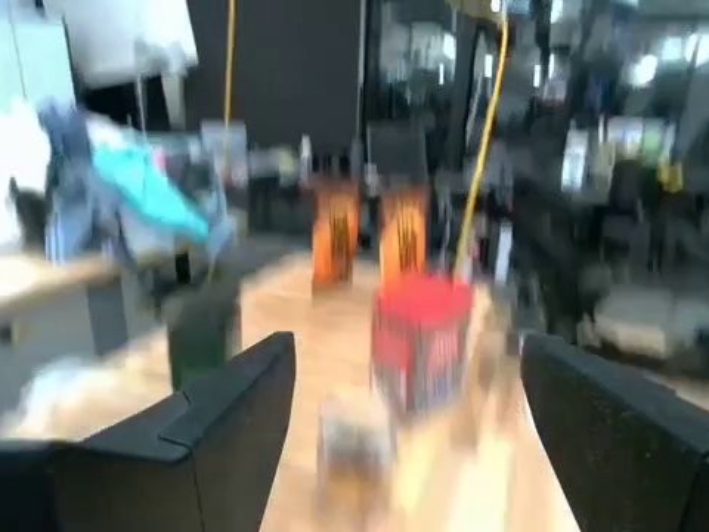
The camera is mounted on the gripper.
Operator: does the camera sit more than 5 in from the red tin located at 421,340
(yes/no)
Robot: yes
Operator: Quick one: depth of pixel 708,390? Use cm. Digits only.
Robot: 67
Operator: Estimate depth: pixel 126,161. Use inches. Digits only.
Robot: 50
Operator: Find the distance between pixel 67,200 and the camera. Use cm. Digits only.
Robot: 114
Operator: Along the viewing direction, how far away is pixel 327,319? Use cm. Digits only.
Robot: 46
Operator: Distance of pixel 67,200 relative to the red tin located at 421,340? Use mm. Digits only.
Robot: 1144
